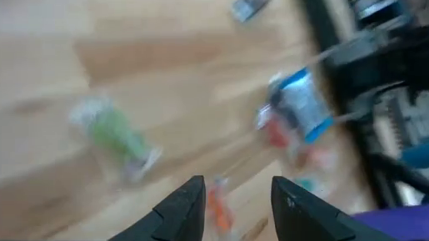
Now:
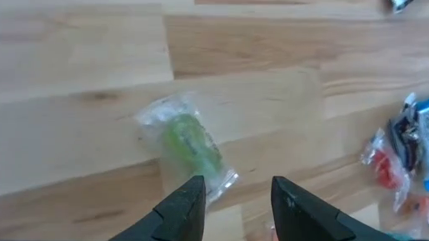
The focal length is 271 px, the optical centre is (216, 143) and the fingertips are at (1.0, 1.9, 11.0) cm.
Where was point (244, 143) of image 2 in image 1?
[159, 127]
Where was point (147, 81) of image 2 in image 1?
[68, 87]
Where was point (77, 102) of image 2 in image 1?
[12, 112]
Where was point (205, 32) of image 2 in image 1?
[108, 47]
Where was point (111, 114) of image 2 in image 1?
[43, 117]
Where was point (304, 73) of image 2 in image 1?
[193, 71]
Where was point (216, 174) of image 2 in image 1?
[142, 154]
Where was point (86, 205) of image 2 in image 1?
[34, 195]
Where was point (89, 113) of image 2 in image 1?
[24, 118]
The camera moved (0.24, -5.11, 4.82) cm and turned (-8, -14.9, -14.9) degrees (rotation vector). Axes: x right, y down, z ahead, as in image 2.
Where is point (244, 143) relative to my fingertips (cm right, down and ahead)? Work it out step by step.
Match in image 1: (159, 127)
Lens distortion: small
With the camera's turn undone = (159, 127) rotated by (8, 14.9, 14.9) degrees = (240, 84)
Parallax in y = 84 - 143 = -59 px
Pixels from centre = 84 - 143 = -59 px
Depth = (focal length · move down - pixels from centre · move ahead) / parallax = (271 · (-5.11) - (-59) · 4.82) / (-59) = (-1384.81 - (-284.38)) / (-59) = -1100.43 / (-59) = 18.7 cm
Right of the camera = (x - centre x) · depth / focal length = (244 - 216) · 18.7 / 271 = 1.9 cm
Down from the camera = (y - centre y) · depth / focal length = (143 - 143) · 18.7 / 271 = 0.0 cm
Offset = (right, down, depth) - fingertips = (1.9, 0.0, 18.7) - (1.0, 1.9, 11.0) = (0.9, -1.9, 7.7) cm
If I closed now, would that point be between the fingertips? no
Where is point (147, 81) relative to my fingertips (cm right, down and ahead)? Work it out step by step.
Match in image 1: (68, 87)
Lens distortion: small
With the camera's turn undone = (68, 87) rotated by (8, 14.9, 14.9) degrees = (167, 27)
Parallax in y = 27 - 81 = -54 px
Pixels from centre = 27 - 143 = -116 px
Depth = (focal length · move down - pixels from centre · move ahead) / parallax = (271 · (-5.11) - (-116) · 4.82) / (-54) = (-1384.81 - (-559.12)) / (-54) = -825.69 / (-54) = 15.3 cm
Right of the camera = (x - centre x) · depth / focal length = (147 - 216) · 15.3 / 271 = -3.9 cm
Down from the camera = (y - centre y) · depth / focal length = (81 - 143) · 15.3 / 271 = -3.5 cm
Offset = (right, down, depth) - fingertips = (-3.9, -3.5, 15.3) - (1.0, 1.9, 11.0) = (-4.9, -5.4, 4.3) cm
If I closed now, would that point be between the fingertips? no
